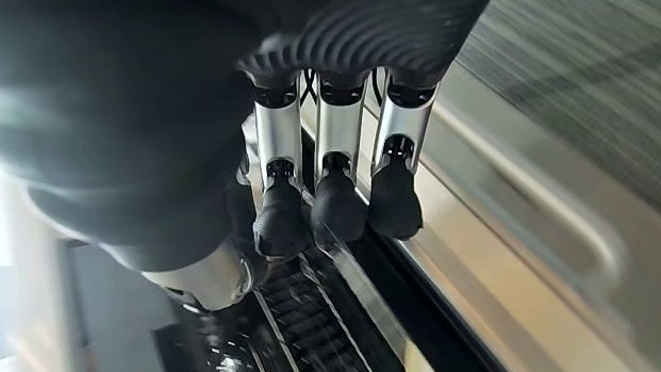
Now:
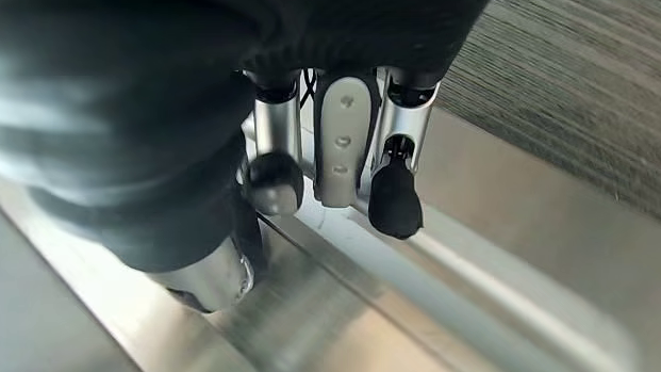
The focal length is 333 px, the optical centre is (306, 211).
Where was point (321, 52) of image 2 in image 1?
on the gripper
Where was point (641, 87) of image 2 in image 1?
out of view
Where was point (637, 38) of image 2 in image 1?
out of view
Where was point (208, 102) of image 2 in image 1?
on the gripper
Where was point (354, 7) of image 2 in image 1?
on the gripper
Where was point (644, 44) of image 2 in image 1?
out of view
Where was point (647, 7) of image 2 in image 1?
out of view
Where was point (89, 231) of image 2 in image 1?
on the gripper
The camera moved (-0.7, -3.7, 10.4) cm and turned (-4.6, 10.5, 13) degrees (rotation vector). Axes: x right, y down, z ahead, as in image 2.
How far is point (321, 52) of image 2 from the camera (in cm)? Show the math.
Match in image 1: it moves with the camera, so can't triangulate
Depth ≈ 7.5 cm
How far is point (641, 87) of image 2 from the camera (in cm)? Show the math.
Match in image 1: out of view, so can't triangulate
Depth ≈ 41.2 cm
